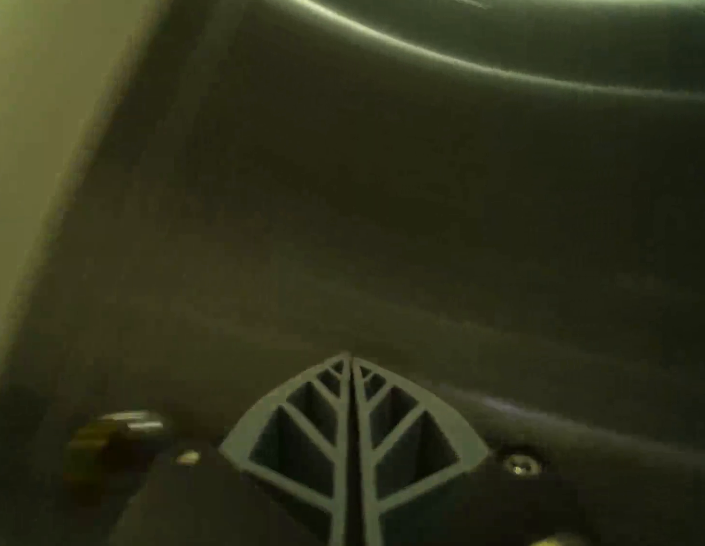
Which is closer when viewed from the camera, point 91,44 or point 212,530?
point 212,530

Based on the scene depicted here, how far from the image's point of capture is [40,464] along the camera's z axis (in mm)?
127

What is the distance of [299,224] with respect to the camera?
136mm

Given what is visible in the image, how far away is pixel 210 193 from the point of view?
140 mm

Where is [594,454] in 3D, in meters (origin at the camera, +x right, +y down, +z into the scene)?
(0.062, 0.047, 0.115)

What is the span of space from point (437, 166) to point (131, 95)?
106 mm

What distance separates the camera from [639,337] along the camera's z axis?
4.93 inches

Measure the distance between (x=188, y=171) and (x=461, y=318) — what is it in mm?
93

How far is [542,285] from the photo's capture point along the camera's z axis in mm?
129

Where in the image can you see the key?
[112, 436]

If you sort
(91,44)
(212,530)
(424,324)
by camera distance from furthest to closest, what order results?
(91,44), (424,324), (212,530)

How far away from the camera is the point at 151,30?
15.7cm

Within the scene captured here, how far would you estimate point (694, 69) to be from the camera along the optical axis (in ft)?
0.460

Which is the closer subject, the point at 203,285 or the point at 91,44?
the point at 203,285

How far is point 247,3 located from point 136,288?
0.104 m

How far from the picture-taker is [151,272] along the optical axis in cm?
13.6

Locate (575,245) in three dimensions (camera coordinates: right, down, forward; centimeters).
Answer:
(6.4, -0.7, 13.1)

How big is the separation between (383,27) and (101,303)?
0.126 metres
